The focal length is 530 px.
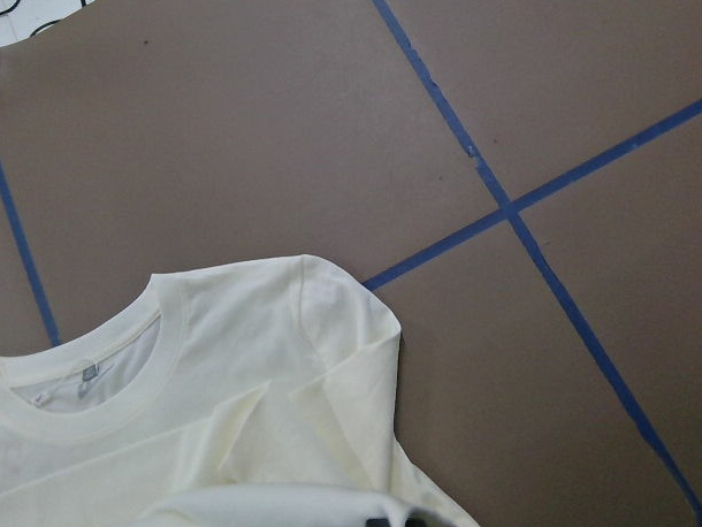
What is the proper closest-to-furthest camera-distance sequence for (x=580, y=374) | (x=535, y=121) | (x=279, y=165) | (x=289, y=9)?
1. (x=580, y=374)
2. (x=535, y=121)
3. (x=279, y=165)
4. (x=289, y=9)

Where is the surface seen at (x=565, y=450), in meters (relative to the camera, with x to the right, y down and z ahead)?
(0.154, 0.135, 0.383)

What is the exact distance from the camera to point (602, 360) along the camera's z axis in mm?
392

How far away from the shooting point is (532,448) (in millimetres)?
387

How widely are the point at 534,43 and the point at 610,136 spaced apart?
0.344 feet

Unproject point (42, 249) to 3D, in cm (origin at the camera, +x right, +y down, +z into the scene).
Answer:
(-28.6, -1.3, 49.2)

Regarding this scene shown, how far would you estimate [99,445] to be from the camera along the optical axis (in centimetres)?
43.5

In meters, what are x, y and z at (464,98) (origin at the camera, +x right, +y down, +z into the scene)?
(0.097, -0.141, 0.456)

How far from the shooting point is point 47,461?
438 mm

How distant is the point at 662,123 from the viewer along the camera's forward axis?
1.389 feet

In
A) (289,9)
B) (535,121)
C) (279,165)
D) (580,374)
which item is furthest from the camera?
(289,9)

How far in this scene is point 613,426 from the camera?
381 millimetres

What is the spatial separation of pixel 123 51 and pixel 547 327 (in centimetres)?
47.1

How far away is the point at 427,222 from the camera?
437mm

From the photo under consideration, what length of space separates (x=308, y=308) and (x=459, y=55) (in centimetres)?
25.6

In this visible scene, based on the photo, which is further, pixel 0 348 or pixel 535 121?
pixel 0 348

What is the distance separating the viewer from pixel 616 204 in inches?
16.35

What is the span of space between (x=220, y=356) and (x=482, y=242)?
9.15 inches

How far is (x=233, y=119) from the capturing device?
48.9cm

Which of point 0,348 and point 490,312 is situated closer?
point 490,312

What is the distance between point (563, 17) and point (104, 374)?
496mm

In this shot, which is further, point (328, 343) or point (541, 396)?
point (328, 343)

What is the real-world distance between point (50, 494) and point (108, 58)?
0.404 metres
